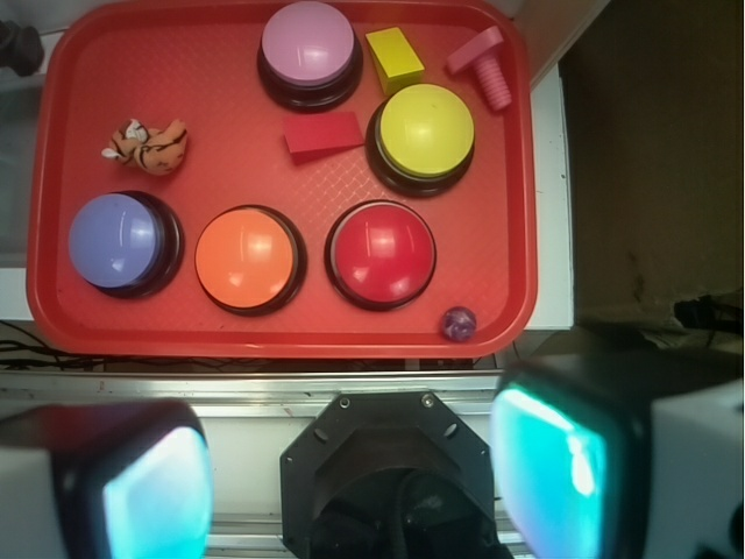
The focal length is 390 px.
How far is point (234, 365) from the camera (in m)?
0.292
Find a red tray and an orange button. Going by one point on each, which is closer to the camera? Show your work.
Red tray: at (70, 105), depth ≈ 30.2 cm
Orange button: at (246, 256), depth ≈ 26.8 cm
Depths: 26.8 < 30.2
Closer: orange button
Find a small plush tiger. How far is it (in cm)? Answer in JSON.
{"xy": [147, 146], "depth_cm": 27.6}
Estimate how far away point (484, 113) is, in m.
0.311
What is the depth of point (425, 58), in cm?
31.1
